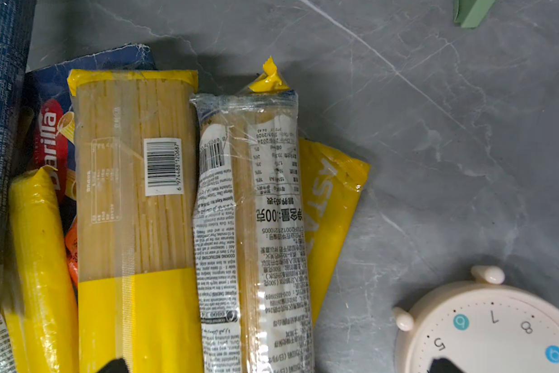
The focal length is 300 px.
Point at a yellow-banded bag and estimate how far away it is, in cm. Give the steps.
Pixel: (133, 220)
Endpoints: (79, 277), (195, 273)
Size in pixels = √((195 − 79)² + (277 − 273)²) = 116 px
Actual size ≈ 7.2 cm
Depth = focal length × actual size ÷ size in pixels = 300 × 7.2 ÷ 116 = 18.6 cm
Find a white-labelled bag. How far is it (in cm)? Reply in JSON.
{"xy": [246, 244], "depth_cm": 19.5}
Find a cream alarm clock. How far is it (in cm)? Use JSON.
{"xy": [503, 361], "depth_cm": 20.6}
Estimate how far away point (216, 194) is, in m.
0.204
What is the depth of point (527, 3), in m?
0.258
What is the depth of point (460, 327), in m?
0.214
